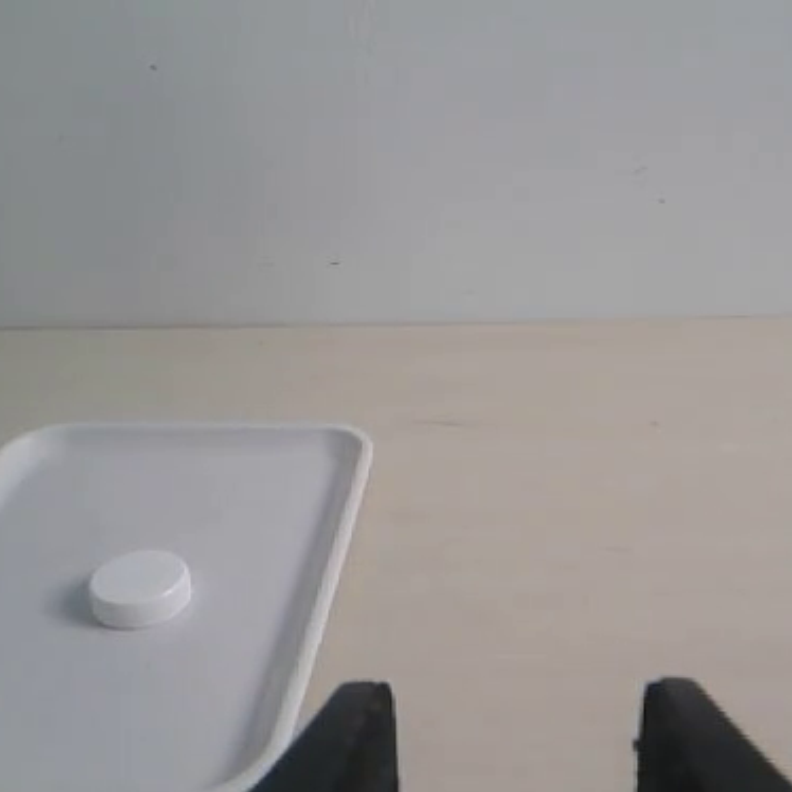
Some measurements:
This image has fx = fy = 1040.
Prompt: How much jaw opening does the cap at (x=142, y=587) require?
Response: about 1.6 inches

